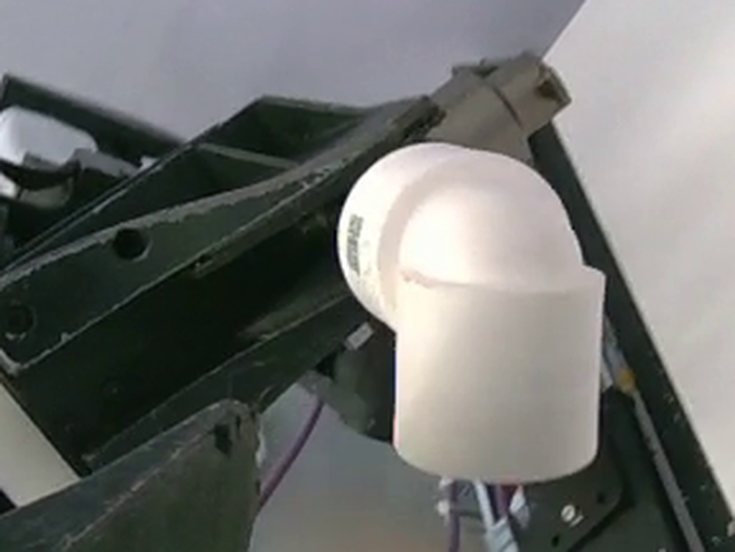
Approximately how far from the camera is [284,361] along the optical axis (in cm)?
25.7

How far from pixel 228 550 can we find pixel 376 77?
0.680m

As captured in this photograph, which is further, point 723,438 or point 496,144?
point 723,438

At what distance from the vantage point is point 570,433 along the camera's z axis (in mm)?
198

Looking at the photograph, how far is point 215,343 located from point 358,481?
1.700 feet

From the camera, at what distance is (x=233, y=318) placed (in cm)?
25.9

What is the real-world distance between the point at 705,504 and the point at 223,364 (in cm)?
28.9

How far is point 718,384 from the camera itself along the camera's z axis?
0.467m

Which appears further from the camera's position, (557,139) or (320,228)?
(557,139)

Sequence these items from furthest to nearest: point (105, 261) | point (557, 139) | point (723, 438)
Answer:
point (557, 139) → point (723, 438) → point (105, 261)

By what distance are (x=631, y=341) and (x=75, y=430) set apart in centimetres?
35.1

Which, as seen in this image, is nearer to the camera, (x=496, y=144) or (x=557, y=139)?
(x=496, y=144)

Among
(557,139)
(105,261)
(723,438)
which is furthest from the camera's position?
(557,139)

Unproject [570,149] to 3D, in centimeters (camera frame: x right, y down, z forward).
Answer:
(13.3, -8.3, 64.6)

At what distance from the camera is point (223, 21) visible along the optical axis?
0.747 meters

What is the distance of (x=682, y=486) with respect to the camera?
0.471 meters

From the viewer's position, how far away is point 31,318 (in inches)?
9.82

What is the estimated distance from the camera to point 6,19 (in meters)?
0.731

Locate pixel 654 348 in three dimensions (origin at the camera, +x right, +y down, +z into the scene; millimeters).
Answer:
(153, 39, 516)

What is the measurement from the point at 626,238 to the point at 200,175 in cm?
34.4

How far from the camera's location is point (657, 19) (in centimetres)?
60.2

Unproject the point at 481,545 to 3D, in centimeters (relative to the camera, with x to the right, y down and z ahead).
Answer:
(6.9, 16.2, 59.4)

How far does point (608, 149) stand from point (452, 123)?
38.0cm
